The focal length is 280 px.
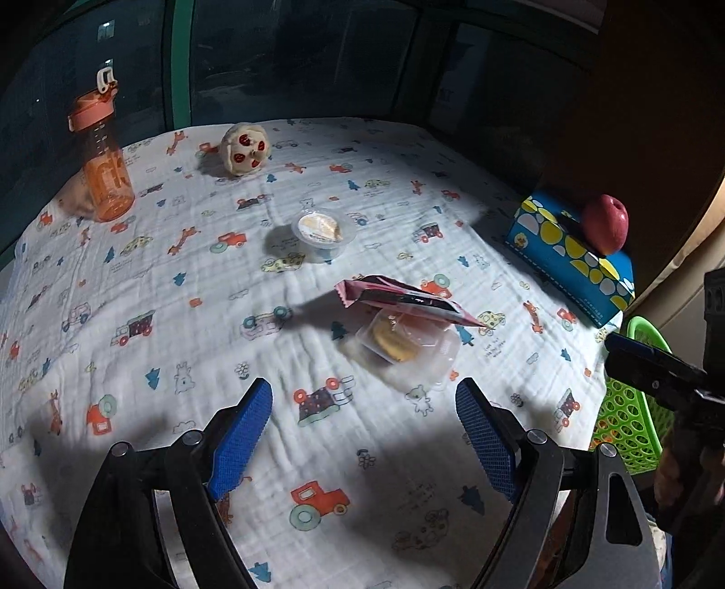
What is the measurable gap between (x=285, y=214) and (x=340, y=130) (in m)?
0.35

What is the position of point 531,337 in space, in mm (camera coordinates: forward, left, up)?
(286, -201, -35)

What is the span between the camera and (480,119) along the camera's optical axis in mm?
579

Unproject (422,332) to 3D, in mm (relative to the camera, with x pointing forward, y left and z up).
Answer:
(225, -49, -20)

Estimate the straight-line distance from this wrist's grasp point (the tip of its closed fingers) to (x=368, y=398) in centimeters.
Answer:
9.6

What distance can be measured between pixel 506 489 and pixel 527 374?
23.6 cm

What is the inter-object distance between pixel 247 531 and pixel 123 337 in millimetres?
209

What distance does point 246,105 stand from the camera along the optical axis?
16.98 inches

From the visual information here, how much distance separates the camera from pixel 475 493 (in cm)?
17.6

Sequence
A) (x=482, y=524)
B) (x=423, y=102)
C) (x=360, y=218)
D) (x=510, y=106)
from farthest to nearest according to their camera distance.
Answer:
(x=423, y=102), (x=510, y=106), (x=360, y=218), (x=482, y=524)

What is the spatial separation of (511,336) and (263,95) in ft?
2.07

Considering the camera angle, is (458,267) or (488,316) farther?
(458,267)

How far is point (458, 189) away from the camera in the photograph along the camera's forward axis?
0.48 metres

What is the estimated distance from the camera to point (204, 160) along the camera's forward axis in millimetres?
400

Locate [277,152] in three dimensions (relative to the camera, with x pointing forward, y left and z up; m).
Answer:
(0.456, 0.160, 0.298)

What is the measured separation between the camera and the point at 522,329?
0.29 meters

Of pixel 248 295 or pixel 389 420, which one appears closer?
pixel 389 420

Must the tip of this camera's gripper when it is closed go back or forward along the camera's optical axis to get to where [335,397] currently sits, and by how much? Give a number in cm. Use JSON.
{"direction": "forward", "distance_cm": 8.4}

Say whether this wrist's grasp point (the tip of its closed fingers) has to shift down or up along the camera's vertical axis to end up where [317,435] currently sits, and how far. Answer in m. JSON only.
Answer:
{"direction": "down", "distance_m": 0.061}

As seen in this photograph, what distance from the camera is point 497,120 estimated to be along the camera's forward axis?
0.54 metres

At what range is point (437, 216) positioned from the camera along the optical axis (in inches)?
15.63

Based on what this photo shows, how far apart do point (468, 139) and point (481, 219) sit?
405 millimetres

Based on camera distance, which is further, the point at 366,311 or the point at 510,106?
the point at 510,106

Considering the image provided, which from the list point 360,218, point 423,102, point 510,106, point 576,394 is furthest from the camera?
point 423,102

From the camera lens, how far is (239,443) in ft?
0.26

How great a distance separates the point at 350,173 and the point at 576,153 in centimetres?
42.7

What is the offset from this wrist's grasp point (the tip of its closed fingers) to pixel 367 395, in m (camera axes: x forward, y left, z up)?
(0.089, -0.005, -0.036)
